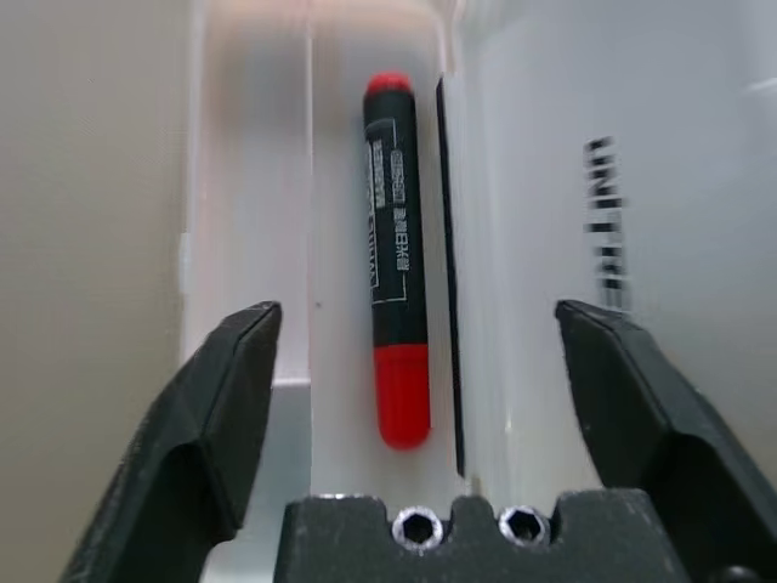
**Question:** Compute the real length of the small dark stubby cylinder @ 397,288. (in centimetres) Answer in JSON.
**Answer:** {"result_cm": 12.5}

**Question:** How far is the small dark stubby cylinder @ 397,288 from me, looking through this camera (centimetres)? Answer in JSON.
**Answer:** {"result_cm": 14.7}

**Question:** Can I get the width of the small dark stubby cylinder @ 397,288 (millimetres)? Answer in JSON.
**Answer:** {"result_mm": 17}

